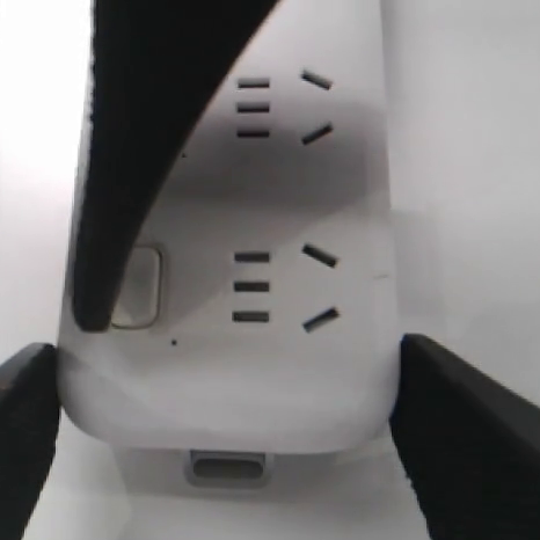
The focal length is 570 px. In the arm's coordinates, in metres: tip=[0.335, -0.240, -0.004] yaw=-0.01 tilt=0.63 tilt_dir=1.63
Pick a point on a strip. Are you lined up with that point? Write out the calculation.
Strip: pixel (234, 384)
Spot straight below the gripper: (228, 404)
Error right in the picture ≈ 0.002 m
Error up in the picture ≈ 0.003 m
Picture right, in the arm's axes = (cos(yaw), sin(yaw)) = (cos(-0.01), sin(-0.01)) = (1.000, -0.010)
Picture up, in the arm's axes = (-sin(yaw), cos(yaw)) = (0.010, 1.000)
Move = error right · picture right + error up · picture up = 0.002 · (1.000, -0.010) + 0.003 · (0.010, 1.000) = (0.002, 0.003) m
Goal = tip + move = (0.335, -0.240) + (0.002, 0.003) = (0.337, -0.237) m
Distance to move = √(0.002² + 0.003²) = 0.004 m
Lined up (within 0.02 m)? 0.004 < 0.02, so yes
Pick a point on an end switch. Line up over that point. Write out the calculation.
End switch: pixel (144, 286)
Spot straight below the gripper: (228, 404)
Error right in the picture ≈ -0.016 m
Error up in the picture ≈ 0.023 m
Picture right, in the arm's axes = (cos(yaw), sin(yaw)) = (cos(-0.01), sin(-0.01)) = (1.000, -0.010)
Picture up, in the arm's axes = (-sin(yaw), cos(yaw)) = (0.010, 1.000)
Move = error right · picture right + error up · picture up = -0.016 · (1.000, -0.010) + 0.023 · (0.010, 1.000) = (-0.016, 0.023) m
Goal = tip + move = (0.335, -0.240) + (-0.016, 0.023) = (0.319, -0.217) m
Distance to move = √((-0.016)² + 0.023²) = 0.028 m
Lined up to begin with (within 0.02 m)? 0.028 ≥ 0.02, so no
